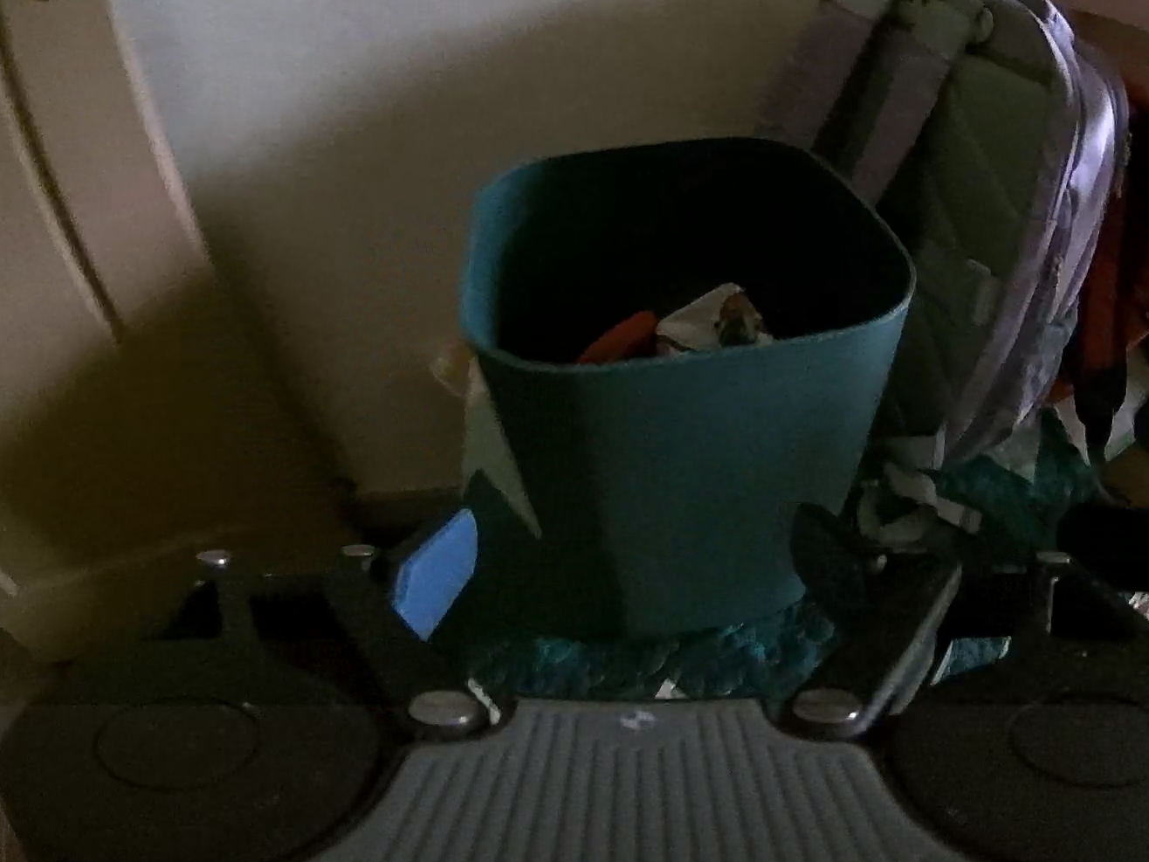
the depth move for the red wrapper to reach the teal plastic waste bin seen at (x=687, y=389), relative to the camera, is closer
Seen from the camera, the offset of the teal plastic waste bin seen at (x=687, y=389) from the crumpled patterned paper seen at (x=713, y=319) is 3.7 centimeters to the left, 4.1 centimeters down and 22.3 centimeters back.
